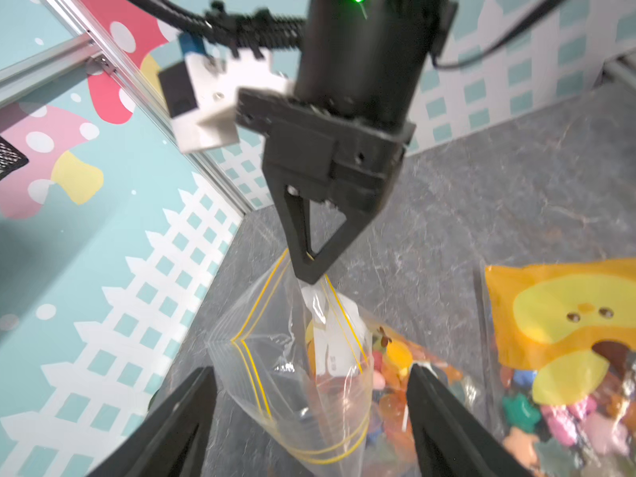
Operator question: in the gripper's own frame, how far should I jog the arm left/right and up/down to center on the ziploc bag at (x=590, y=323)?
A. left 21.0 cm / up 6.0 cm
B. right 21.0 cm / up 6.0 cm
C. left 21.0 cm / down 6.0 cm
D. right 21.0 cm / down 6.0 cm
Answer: D
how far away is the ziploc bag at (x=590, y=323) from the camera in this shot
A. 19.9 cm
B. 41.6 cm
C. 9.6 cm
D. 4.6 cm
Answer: A
